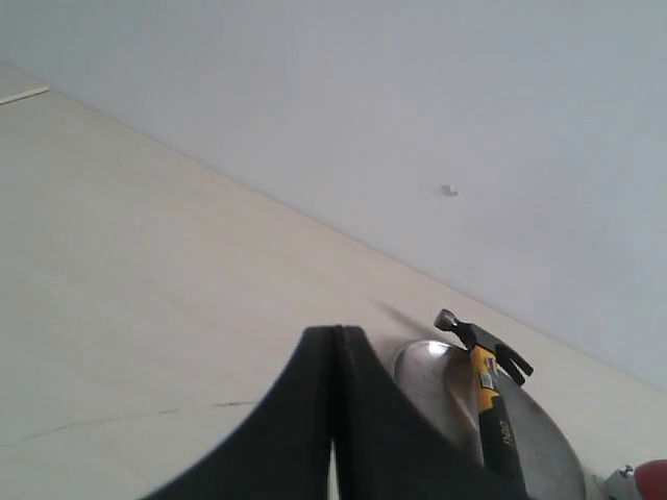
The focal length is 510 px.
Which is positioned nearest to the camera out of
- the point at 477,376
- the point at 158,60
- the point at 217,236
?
the point at 477,376

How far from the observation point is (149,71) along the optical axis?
622 mm

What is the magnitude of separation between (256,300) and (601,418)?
42.8 centimetres

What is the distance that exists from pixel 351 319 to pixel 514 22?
35.6cm

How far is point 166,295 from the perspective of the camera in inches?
16.97

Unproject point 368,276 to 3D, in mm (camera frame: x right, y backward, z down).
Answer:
(45, -625, 61)

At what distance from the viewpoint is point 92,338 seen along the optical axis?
1.180 feet

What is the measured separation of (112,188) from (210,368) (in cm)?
24.3

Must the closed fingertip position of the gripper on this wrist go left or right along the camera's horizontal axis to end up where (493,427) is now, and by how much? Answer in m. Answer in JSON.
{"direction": "right", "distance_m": 0.126}

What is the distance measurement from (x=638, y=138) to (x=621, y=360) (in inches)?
12.83

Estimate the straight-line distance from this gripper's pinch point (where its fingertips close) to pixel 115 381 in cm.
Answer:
27.1

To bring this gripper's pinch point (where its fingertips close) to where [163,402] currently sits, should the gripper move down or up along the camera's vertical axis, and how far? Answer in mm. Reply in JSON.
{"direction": "down", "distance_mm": 85}

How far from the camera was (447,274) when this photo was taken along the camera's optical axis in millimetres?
699

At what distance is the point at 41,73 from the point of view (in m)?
0.642

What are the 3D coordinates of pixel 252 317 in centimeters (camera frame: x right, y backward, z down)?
(-7.1, -46.0, 8.1)

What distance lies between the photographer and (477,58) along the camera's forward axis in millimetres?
568

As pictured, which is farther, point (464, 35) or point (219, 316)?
point (464, 35)

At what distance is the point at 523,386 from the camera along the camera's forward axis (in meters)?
0.577

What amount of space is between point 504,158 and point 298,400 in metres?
0.584

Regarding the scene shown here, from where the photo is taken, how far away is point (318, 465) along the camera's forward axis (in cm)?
6.6

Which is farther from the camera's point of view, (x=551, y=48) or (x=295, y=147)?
(x=295, y=147)

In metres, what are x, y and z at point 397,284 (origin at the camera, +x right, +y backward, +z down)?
(0.083, -0.644, 0.073)

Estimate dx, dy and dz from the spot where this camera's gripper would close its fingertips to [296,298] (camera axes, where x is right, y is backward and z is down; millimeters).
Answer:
(-37, -397, 41)

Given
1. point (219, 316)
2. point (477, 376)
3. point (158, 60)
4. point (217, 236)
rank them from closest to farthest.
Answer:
point (219, 316)
point (477, 376)
point (217, 236)
point (158, 60)

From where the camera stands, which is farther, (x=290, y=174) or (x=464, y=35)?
(x=290, y=174)

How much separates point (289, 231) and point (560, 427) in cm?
36.5

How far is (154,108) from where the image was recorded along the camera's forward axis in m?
0.644
